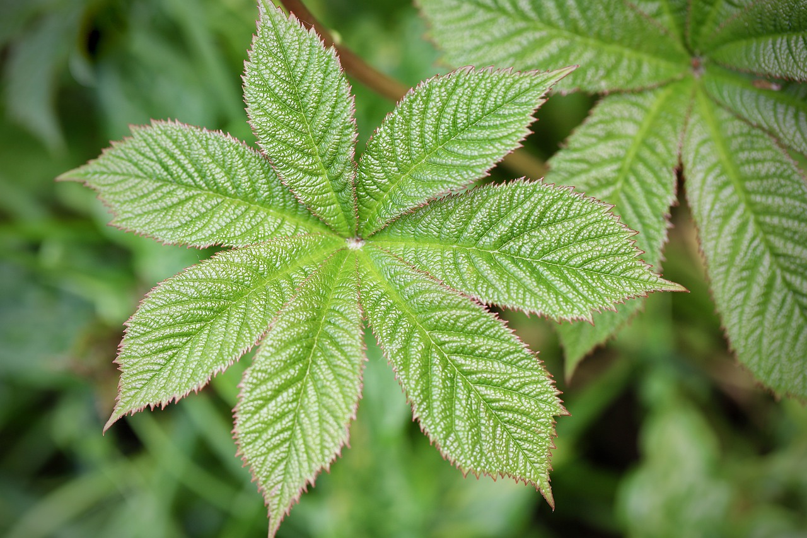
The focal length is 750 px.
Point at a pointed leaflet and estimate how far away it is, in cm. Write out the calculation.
Position in the image: (525, 250)
Edges: (383, 230), (680, 288)
Size in pixels = sqrt((680 - 383)^2 + (288 - 230)^2) = 303 px
True size: about 13.8 cm
Depth = focal length * true size / size in pixels = 750 * 13.8 / 303 = 34.2 cm
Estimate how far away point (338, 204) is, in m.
0.370
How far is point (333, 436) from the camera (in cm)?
32.3
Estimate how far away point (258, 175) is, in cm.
37.0
